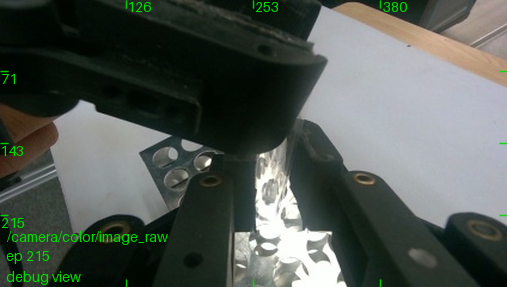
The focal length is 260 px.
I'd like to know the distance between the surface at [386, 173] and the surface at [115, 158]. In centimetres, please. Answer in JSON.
{"estimate_cm": 28.4}
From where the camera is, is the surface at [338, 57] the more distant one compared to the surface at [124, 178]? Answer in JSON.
{"estimate": true}
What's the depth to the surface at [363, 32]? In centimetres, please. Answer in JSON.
{"estimate_cm": 42.3}
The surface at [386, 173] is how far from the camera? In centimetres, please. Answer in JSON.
{"estimate_cm": 25.5}
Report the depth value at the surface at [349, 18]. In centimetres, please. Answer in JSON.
{"estimate_cm": 45.5}
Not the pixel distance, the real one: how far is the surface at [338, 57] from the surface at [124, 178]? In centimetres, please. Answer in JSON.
{"estimate_cm": 32.7}
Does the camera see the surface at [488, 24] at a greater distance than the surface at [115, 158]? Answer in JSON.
{"estimate": true}
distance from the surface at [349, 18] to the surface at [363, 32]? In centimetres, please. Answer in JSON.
{"estimate_cm": 5.2}
